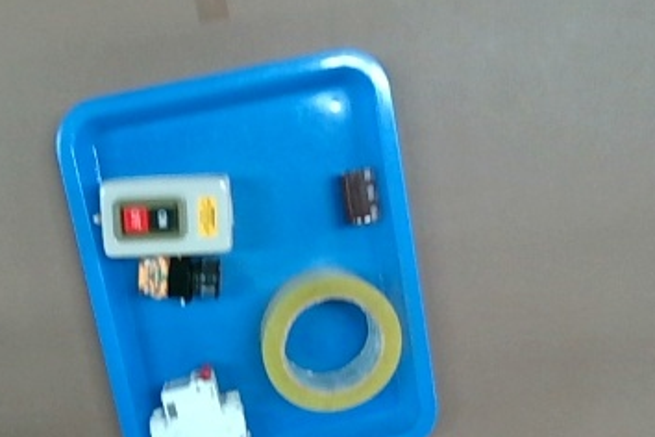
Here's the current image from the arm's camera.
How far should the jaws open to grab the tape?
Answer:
It's about 4.4 inches across.
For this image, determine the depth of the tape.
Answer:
Estimated at 22.6 inches.
